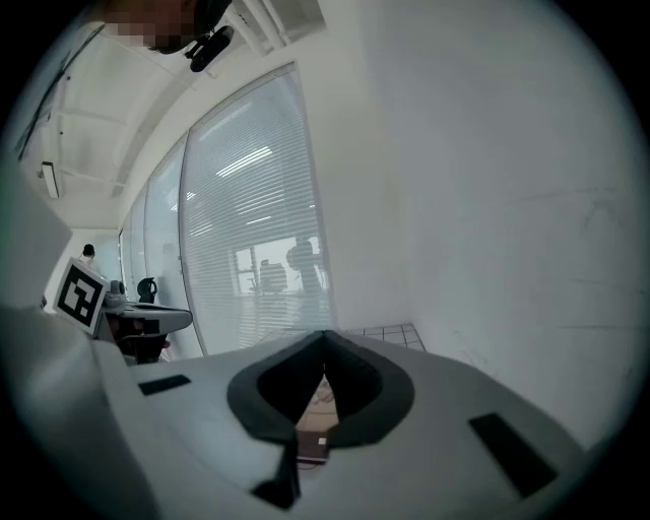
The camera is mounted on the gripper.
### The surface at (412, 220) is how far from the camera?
364 millimeters

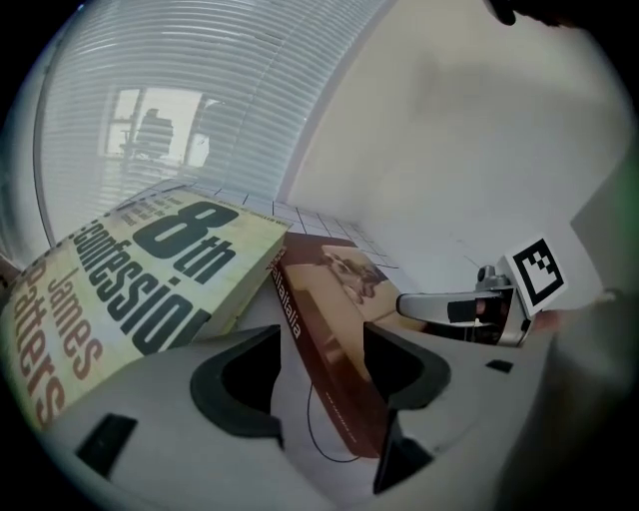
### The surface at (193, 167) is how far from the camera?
288 millimeters

